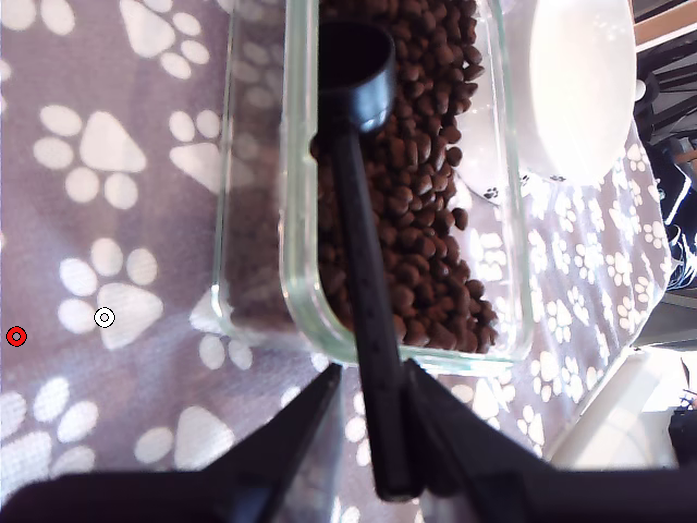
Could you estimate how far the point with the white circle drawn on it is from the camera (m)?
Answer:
0.144 metres.
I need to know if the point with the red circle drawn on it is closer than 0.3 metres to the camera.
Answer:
Yes.
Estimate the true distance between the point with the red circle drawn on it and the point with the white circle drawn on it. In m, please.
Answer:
0.022 metres.
